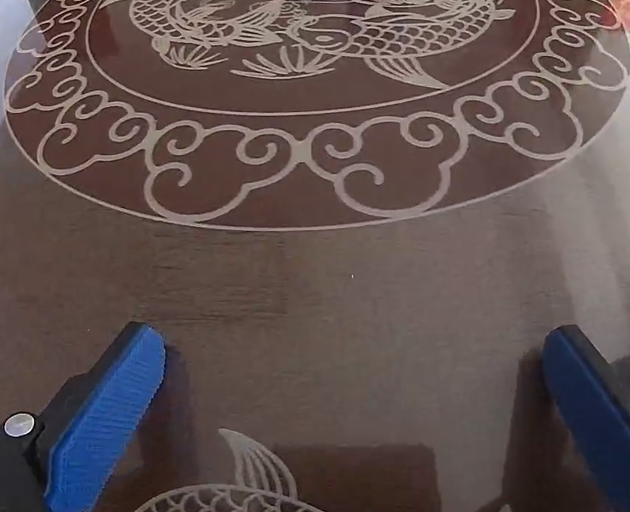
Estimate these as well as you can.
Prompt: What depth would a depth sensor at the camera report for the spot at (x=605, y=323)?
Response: ~11.7 cm

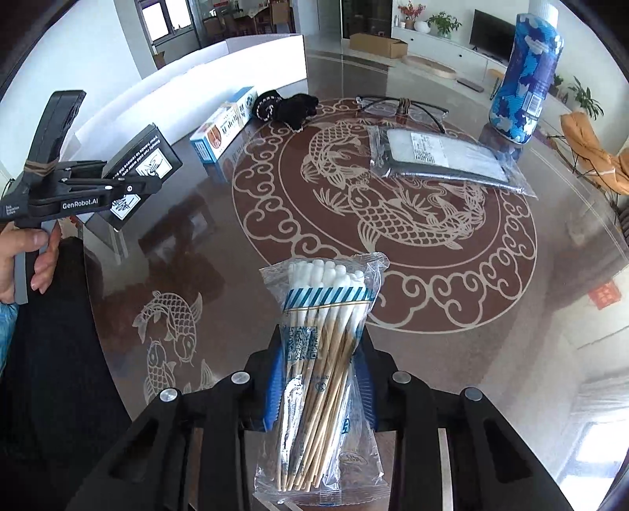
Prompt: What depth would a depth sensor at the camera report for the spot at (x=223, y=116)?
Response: ~24.5 cm

